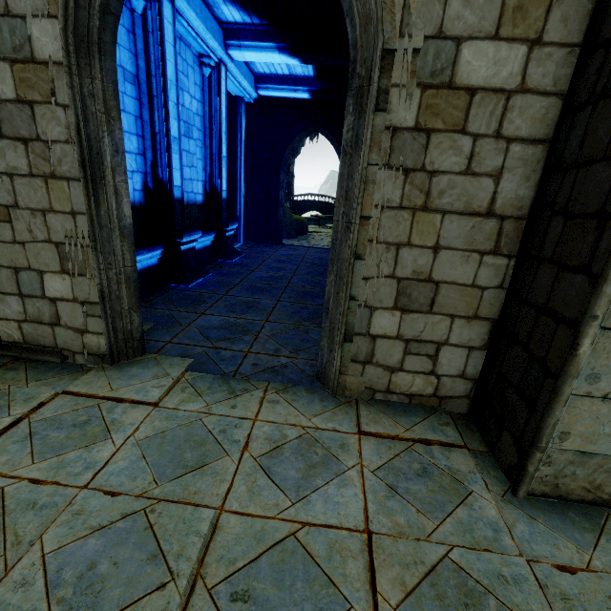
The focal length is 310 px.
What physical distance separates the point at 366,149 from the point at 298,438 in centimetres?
279

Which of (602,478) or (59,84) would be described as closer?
(602,478)

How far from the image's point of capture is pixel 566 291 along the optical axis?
2.28 m

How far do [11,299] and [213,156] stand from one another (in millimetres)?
7138

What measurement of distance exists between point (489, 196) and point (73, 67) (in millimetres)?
4027

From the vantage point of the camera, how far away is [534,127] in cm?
260

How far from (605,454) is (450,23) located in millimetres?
3605

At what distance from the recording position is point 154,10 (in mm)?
5734

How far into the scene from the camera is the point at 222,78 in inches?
349

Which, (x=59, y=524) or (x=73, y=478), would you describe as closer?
(x=59, y=524)

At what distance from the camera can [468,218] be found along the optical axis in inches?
113

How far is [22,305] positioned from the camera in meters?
3.70

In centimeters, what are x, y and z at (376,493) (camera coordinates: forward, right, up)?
(249, 58, -153)

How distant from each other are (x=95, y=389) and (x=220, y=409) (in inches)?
55.2

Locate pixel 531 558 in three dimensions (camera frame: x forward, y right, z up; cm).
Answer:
(214, 158, -177)

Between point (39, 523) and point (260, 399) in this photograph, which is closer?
point (39, 523)

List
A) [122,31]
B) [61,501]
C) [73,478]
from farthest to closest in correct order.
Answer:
[122,31] → [73,478] → [61,501]

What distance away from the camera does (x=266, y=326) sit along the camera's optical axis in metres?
5.40

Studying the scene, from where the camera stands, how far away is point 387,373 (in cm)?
350

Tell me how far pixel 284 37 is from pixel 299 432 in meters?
9.75

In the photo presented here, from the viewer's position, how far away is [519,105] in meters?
2.56

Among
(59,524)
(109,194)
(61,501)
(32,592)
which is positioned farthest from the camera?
(109,194)

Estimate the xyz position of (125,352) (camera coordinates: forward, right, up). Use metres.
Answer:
(3.92, -2.31, -0.61)
